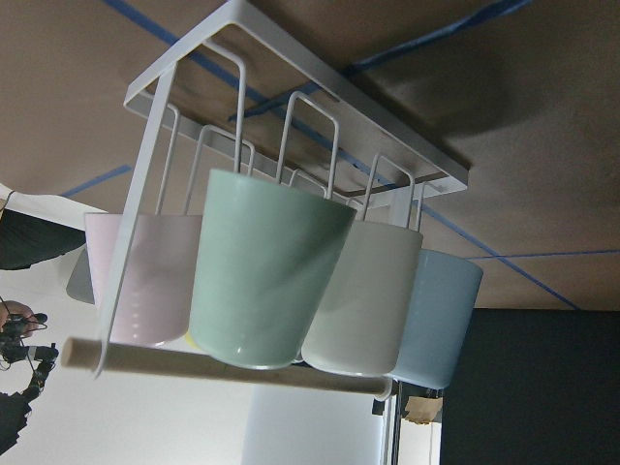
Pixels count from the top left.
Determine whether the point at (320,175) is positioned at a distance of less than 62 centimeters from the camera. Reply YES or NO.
YES

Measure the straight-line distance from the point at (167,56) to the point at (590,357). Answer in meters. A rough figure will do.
0.91 meters

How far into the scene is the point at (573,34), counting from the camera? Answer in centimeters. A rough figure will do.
21 centimeters

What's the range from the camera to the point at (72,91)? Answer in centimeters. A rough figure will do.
32 centimeters

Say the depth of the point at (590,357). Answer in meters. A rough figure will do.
0.84 meters

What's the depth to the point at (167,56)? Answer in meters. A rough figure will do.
0.26 meters

